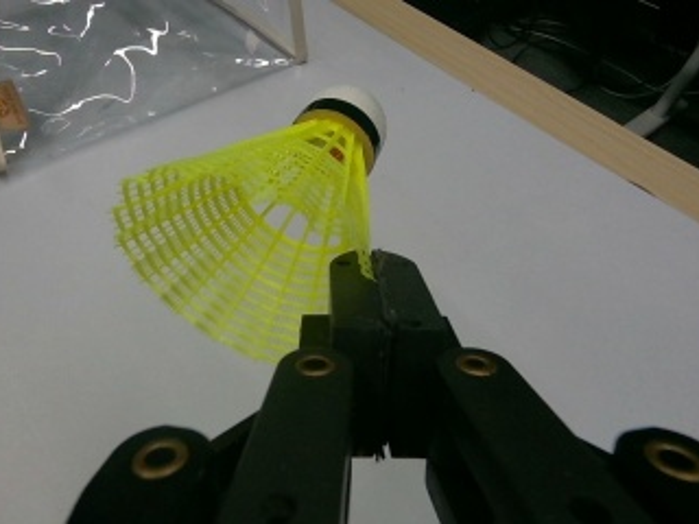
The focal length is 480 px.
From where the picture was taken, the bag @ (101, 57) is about 37.3 cm away.
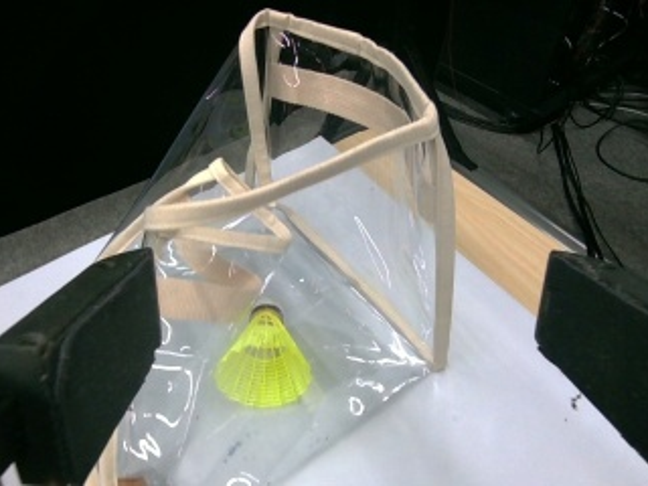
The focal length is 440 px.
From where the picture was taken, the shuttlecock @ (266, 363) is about 30.2 cm away.
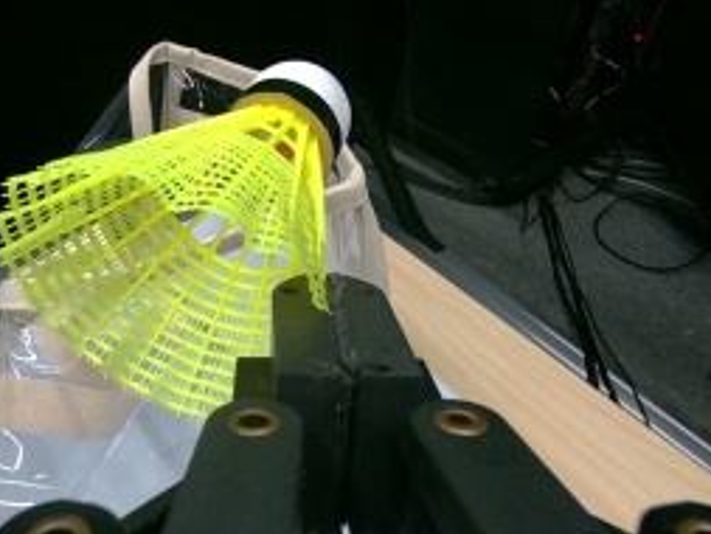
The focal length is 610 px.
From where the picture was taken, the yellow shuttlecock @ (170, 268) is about 15.1 cm away.
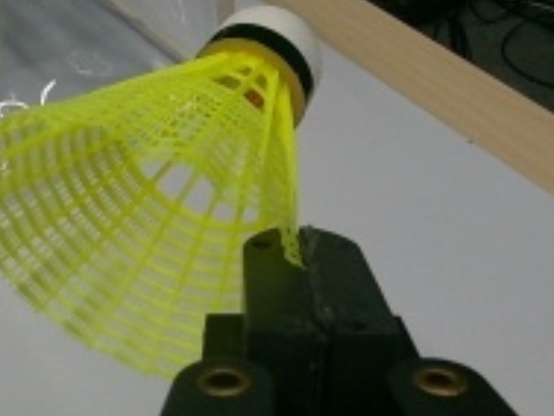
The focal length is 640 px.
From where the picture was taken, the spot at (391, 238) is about 32.9 cm away.
